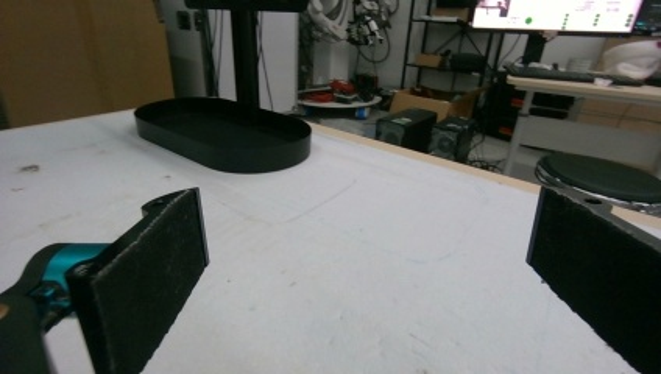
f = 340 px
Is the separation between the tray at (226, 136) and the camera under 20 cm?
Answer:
no
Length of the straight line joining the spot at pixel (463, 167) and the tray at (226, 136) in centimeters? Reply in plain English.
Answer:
I get 35.0 cm.
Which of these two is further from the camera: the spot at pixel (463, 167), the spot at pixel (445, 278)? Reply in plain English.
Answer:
The spot at pixel (463, 167).
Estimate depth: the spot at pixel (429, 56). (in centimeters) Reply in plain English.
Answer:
Close to 304.4 cm.
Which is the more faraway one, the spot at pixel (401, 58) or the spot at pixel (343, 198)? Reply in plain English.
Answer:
The spot at pixel (401, 58) lies farther out.
